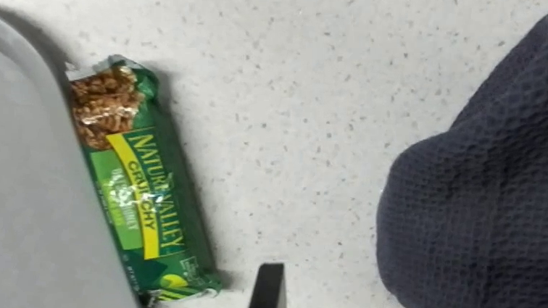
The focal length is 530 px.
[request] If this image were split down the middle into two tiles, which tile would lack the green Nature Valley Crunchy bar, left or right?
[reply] right
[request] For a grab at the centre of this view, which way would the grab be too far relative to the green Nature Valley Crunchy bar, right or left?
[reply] right
